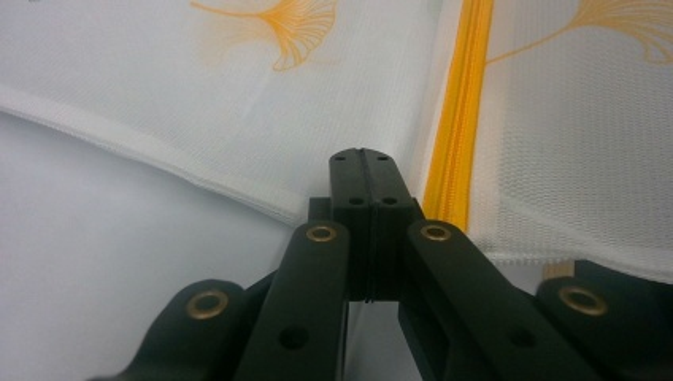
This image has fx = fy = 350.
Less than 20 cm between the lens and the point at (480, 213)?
yes
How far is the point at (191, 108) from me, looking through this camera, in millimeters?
Around 120 mm.
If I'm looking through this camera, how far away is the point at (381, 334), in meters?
The point at (381, 334) sits about 0.094 m away.
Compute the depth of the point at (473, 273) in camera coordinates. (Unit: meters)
0.061 m from the camera.
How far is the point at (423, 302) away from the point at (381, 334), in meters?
Roughly 0.032 m.
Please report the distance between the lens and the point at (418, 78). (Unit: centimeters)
Roughly 13.2 cm from the viewpoint.
